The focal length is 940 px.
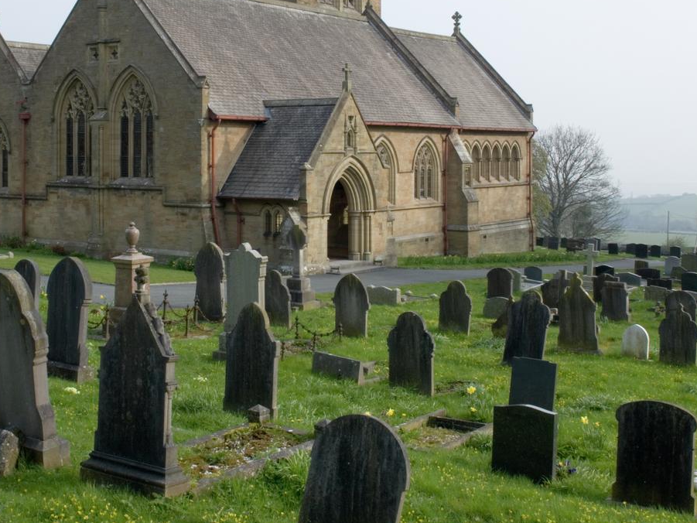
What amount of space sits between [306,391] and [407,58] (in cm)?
2743

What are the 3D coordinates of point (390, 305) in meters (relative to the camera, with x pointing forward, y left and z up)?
(20.51, -0.87, -0.91)

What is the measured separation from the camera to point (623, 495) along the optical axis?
844cm

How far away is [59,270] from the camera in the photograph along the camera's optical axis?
40.4 ft

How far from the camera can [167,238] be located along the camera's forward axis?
2707cm

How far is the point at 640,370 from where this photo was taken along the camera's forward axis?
1456cm

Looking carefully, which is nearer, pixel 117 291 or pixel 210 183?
pixel 117 291

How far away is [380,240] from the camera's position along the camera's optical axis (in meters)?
29.4

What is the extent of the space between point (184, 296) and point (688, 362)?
10.2 metres

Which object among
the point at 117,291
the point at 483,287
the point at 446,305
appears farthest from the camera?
the point at 483,287

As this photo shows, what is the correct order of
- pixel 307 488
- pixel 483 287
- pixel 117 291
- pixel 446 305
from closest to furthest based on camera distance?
pixel 307 488 < pixel 117 291 < pixel 446 305 < pixel 483 287

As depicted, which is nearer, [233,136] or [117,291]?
[117,291]

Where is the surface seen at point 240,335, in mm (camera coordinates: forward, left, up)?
(10396, 1205, -807)

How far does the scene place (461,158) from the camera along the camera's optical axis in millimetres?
34862

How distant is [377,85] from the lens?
33.5 m

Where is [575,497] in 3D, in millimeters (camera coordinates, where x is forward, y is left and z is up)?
(8443, -1915, -1987)

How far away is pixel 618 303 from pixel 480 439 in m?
10.9

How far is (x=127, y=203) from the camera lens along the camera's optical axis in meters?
27.8

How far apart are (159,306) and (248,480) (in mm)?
9973

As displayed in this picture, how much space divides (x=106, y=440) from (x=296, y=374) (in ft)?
16.9

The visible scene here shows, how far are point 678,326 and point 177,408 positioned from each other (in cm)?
867

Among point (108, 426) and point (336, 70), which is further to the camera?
point (336, 70)

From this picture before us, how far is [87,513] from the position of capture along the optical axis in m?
6.85
